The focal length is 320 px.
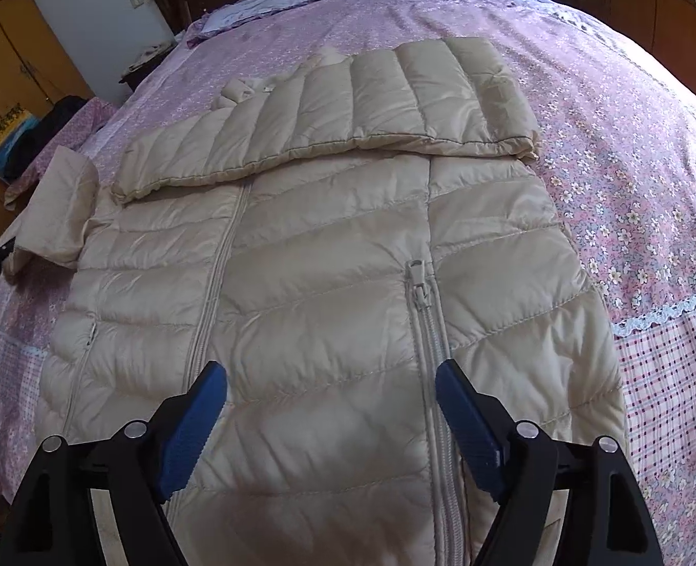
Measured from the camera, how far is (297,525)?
0.334 ft

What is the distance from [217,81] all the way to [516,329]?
2.166 feet

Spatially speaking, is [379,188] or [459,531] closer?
[459,531]

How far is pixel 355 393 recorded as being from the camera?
0.424ft

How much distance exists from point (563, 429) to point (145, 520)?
142 mm

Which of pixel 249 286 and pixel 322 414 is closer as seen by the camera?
pixel 322 414

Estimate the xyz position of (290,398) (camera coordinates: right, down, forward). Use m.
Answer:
(-0.026, 0.052, 0.135)

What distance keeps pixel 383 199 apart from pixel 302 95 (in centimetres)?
15.2

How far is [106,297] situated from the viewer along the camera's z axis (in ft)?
0.700

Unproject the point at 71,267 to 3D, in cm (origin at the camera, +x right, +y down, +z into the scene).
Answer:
(-30.7, -1.8, 25.3)

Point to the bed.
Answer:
(639, 165)

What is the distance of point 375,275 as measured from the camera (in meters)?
0.158

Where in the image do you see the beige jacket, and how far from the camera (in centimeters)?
(321, 278), 16.5 centimeters

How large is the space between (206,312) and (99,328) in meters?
0.119

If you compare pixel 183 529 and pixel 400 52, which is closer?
pixel 183 529

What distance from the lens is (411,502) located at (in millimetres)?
100

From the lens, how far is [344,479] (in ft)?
0.362

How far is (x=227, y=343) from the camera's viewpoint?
16.1 centimetres

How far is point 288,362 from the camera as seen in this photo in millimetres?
145
